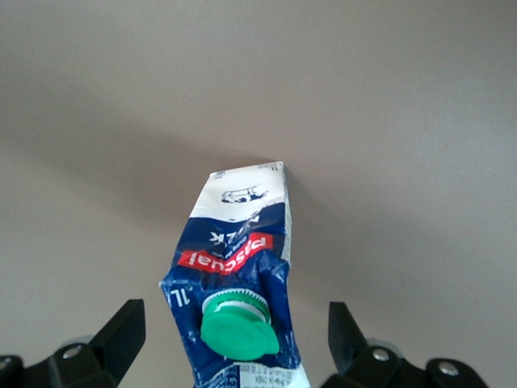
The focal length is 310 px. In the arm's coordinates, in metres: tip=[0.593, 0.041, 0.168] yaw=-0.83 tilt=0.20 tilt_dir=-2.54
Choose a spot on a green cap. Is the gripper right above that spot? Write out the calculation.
Green cap: at (238, 327)
Where the gripper would land: (239, 309)
Error right in the image ≈ 0.002 m
Error up in the image ≈ 0.014 m (measured in the arm's xy plane; from this camera angle, the point appears below the landing spot)
Image right, in the arm's axes = (cos(yaw), sin(yaw)) = (cos(-0.83), sin(-0.83)) = (0.675, -0.738)
Image up, in the arm's axes = (-sin(yaw), cos(yaw)) = (0.738, 0.675)
Move = error right · image right + error up · image up = 0.002 · (0.675, -0.738) + 0.014 · (0.738, 0.675) = (0.012, 0.008) m
Target = tip + move = (0.593, 0.041) + (0.012, 0.008) = (0.605, 0.049) m
Distance to move = √(0.012² + 0.008²) = 0.014 m
Lined up (within 0.02 m)? 0.014 < 0.02, so yes
